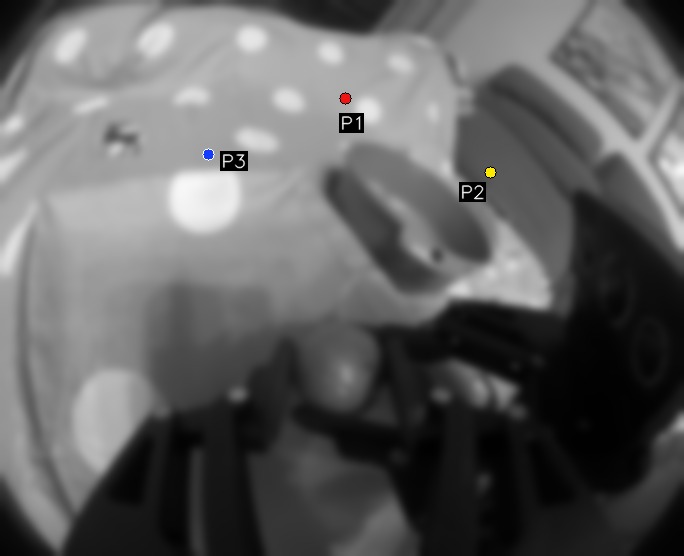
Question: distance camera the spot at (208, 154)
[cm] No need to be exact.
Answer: 26

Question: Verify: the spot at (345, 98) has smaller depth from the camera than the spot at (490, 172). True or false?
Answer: true

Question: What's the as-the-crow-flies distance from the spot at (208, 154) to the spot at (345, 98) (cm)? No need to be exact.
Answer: 41

